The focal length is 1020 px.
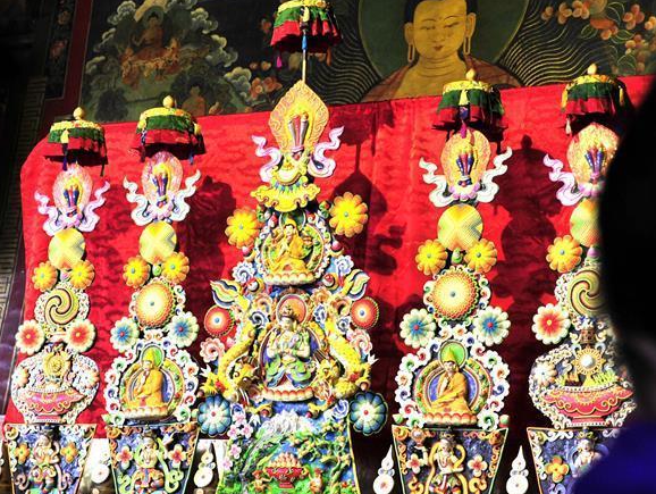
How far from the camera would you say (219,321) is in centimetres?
518

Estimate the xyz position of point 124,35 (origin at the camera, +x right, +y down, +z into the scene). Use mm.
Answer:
(-1474, -1525, 7437)

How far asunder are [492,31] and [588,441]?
284 centimetres

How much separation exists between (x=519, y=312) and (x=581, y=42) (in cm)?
205

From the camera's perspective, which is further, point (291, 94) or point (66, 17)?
point (66, 17)

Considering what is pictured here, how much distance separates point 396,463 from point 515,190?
4.61 ft

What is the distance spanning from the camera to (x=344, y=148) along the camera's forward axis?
528cm

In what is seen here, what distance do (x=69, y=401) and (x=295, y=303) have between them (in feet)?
4.66

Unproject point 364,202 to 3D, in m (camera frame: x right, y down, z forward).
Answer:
(0.19, -0.22, 5.12)

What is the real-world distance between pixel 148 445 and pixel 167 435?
12 cm

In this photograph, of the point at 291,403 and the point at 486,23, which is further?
the point at 486,23

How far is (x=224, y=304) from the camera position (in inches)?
204

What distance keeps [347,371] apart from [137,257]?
1.46 metres

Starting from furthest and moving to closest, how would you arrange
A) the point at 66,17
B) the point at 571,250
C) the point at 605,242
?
the point at 66,17
the point at 571,250
the point at 605,242

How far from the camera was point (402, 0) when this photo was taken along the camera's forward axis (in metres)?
6.45

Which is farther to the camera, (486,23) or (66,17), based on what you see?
(66,17)

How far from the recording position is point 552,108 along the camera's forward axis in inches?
195

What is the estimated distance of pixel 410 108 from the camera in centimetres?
527

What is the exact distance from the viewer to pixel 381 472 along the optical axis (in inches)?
182

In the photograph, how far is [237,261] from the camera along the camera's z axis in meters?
5.33

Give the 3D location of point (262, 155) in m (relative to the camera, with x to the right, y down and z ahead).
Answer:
(-0.34, -0.48, 5.33)

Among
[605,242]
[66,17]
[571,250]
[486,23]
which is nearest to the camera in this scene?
[605,242]

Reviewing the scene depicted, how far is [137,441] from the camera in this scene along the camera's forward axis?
517 cm
